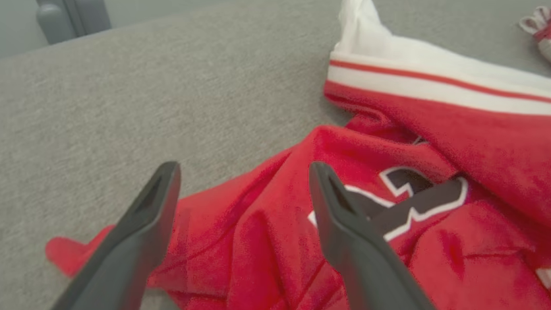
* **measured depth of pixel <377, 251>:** 74 mm
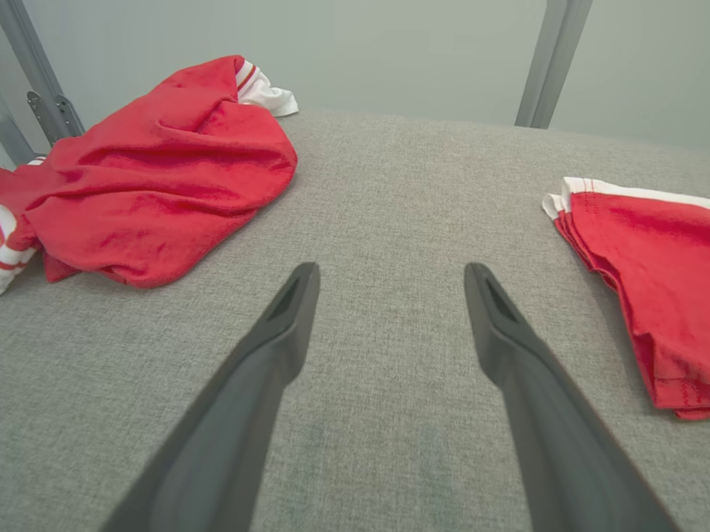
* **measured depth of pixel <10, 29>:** 674 mm
